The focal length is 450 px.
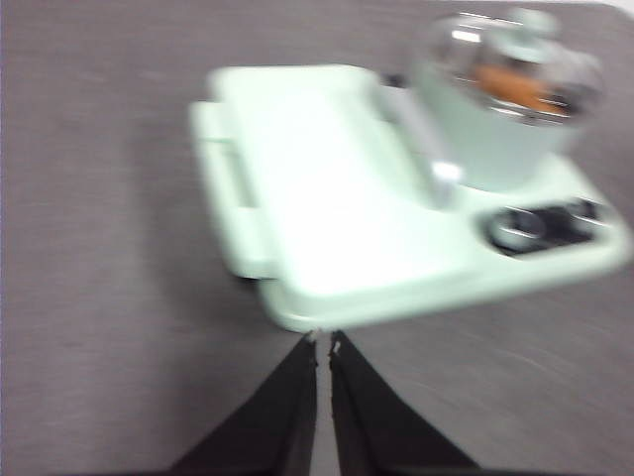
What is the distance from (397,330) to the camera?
0.388 m

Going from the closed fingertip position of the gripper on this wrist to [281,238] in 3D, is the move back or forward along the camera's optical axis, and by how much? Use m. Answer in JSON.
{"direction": "forward", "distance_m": 0.193}

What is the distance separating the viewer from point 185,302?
372 mm

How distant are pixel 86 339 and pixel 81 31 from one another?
423 mm

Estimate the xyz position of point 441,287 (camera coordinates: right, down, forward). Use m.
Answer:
(0.089, 0.037, 0.342)

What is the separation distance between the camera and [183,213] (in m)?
0.425

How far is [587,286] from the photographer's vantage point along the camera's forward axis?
45.1 centimetres

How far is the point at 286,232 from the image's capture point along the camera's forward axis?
1.048 ft

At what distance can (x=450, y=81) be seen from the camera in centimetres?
37.9

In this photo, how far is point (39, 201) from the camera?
1.330ft

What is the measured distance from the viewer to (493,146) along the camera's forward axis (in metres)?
0.392

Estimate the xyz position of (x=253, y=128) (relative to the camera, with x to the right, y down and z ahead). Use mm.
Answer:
(-60, -92, 378)

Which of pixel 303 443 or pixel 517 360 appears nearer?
pixel 303 443

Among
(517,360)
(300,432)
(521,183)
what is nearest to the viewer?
(300,432)

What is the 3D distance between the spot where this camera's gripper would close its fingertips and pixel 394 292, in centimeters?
20.4

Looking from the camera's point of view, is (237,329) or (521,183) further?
(521,183)

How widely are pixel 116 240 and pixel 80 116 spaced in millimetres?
171

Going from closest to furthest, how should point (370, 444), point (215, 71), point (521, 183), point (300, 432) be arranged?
point (370, 444) → point (300, 432) → point (521, 183) → point (215, 71)

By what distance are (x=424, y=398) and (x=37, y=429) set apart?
27.6cm

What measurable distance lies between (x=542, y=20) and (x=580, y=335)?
278 mm

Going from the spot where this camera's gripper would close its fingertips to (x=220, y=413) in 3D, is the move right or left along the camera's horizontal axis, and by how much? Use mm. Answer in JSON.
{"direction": "left", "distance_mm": 76}

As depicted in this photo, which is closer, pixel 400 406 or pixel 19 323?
pixel 400 406

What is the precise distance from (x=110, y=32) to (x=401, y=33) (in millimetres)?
409

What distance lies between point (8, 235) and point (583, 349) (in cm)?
51.1

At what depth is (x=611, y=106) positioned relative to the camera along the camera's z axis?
2.178 ft

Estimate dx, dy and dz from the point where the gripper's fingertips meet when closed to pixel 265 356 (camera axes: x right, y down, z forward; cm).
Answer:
(-4.7, 6.3, 23.2)

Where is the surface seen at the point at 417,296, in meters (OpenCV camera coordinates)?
(0.070, 0.043, 0.338)
